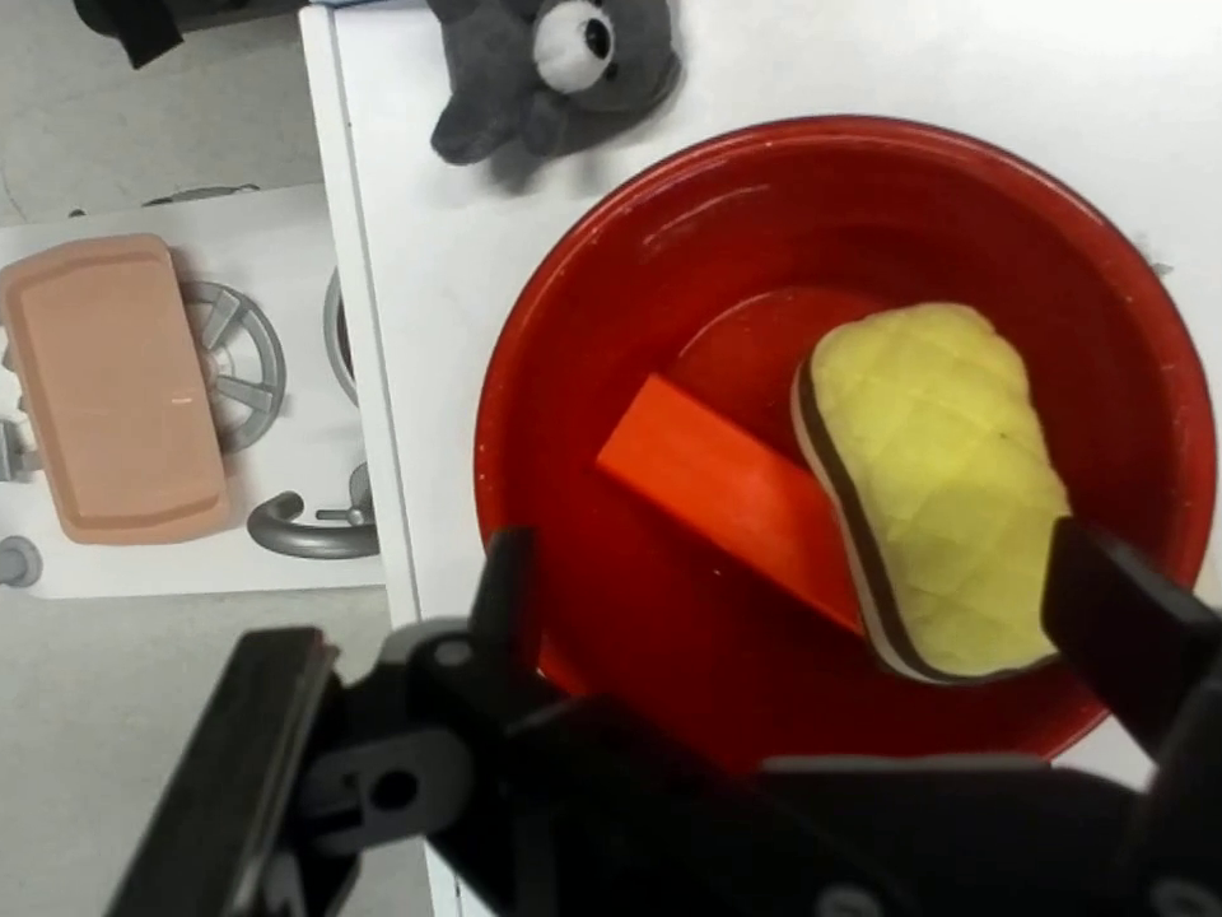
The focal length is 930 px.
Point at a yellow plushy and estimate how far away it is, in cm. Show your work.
Position in the image: (942, 473)
Opposite edges: (881, 312), (1003, 676)
Size in the image = √((1003 − 881)² + (676 − 312)²) = 384 px
Actual size ≈ 8.5 cm
Distance = focal length × actual size / size in the image = 930 × 8.5 / 384 = 20.6 cm
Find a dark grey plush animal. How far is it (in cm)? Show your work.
Position in the image: (560, 77)
Opposite edges: (451, 82), (675, 82)
Size in the image = 675 − 451 = 224 px
Actual size ≈ 5.7 cm
Distance = focal length × actual size / size in the image = 930 × 5.7 / 224 = 23.7 cm
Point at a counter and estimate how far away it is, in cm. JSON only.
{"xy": [293, 229], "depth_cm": 67.7}
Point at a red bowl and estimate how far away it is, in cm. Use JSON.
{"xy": [632, 294], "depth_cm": 23.6}
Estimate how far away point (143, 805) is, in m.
1.36
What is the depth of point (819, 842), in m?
0.07
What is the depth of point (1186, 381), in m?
0.19
